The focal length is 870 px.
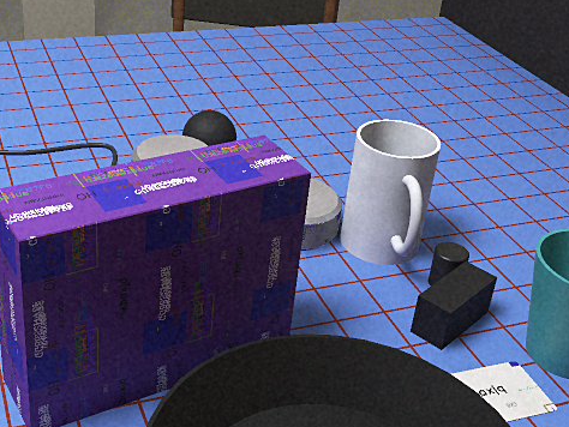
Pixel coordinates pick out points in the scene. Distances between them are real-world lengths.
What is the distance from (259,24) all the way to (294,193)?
1.66 metres

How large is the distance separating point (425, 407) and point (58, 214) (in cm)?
28.2

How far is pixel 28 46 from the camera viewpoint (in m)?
1.13

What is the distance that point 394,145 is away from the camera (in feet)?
2.62

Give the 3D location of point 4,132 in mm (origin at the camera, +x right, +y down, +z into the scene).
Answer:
(-302, -87, 922)

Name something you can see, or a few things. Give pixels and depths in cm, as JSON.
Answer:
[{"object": "box", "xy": [142, 272], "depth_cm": 55.4}, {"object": "block", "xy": [453, 305], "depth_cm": 68.3}]

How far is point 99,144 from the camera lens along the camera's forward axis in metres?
0.91

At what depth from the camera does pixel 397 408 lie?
0.61m

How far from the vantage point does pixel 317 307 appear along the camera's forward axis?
722 mm

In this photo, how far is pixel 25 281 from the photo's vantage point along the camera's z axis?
1.664 feet

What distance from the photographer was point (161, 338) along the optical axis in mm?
594

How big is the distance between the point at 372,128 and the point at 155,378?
30.9 centimetres

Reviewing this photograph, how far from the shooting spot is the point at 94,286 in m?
0.54

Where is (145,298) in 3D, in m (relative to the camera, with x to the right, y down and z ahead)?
(-0.090, 0.055, 0.567)
